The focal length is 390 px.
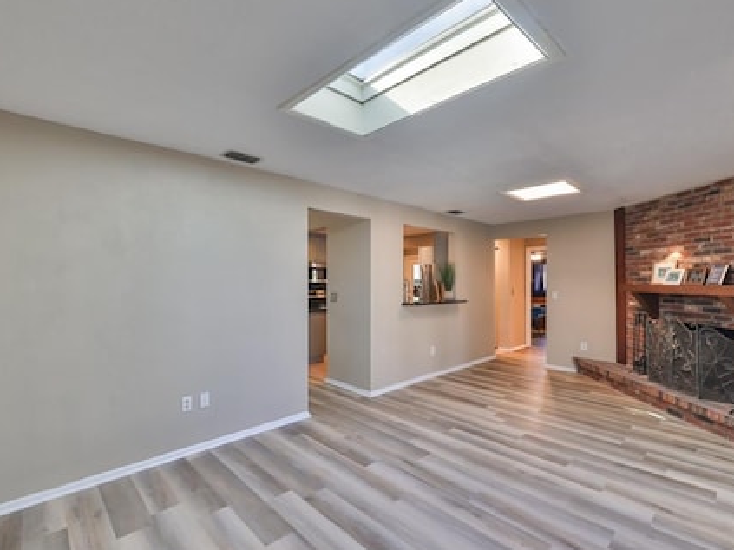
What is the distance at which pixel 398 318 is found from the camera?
203 inches

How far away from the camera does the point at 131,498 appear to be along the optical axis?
260cm

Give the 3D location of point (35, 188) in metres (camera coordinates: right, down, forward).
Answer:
(-2.15, -0.57, 2.45)

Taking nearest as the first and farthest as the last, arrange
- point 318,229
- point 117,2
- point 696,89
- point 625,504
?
1. point 117,2
2. point 696,89
3. point 625,504
4. point 318,229

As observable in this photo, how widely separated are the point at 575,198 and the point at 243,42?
170 inches

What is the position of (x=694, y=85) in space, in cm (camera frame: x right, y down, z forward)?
(167, -98, 199)

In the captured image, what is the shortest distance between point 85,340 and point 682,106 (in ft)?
13.2

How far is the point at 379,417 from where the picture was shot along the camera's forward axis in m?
4.11

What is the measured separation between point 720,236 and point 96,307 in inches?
227

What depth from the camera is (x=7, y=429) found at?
2.42 m

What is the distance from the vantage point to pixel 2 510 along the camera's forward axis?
2.41m

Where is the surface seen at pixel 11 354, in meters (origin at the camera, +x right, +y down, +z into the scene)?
(-2.20, 0.48, 2.41)

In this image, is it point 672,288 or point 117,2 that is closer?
point 117,2

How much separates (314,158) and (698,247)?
14.1ft

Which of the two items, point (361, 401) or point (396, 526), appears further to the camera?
point (361, 401)

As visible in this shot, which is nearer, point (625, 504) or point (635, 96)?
point (635, 96)

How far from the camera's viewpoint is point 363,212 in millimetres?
4591

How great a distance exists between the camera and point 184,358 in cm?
317

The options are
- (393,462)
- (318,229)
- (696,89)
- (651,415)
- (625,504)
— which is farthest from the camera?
(318,229)

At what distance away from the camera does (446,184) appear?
4047 millimetres

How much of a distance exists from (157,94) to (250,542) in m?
2.50

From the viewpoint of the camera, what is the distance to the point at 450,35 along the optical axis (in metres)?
1.94

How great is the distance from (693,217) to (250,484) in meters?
5.18
